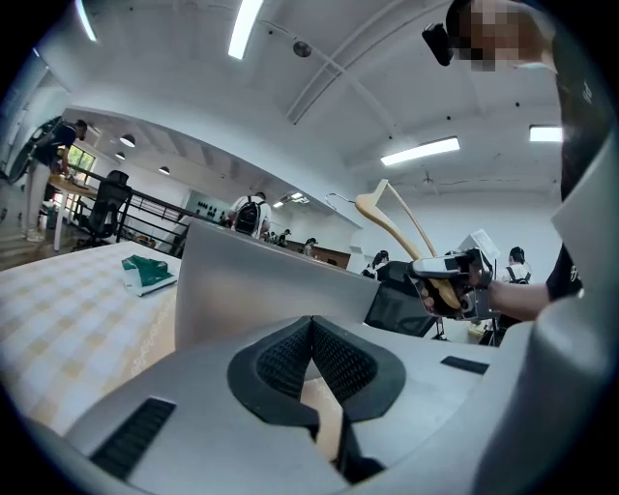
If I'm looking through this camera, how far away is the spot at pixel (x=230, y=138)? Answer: about 228.0 centimetres
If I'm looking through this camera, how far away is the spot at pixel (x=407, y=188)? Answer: about 321.0 centimetres
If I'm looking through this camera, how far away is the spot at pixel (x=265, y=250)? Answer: about 16.8 centimetres
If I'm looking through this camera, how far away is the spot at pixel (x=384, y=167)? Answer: about 316.4 centimetres
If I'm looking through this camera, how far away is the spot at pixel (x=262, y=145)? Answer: about 260.2 centimetres
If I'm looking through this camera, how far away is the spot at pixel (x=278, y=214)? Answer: about 631.5 centimetres
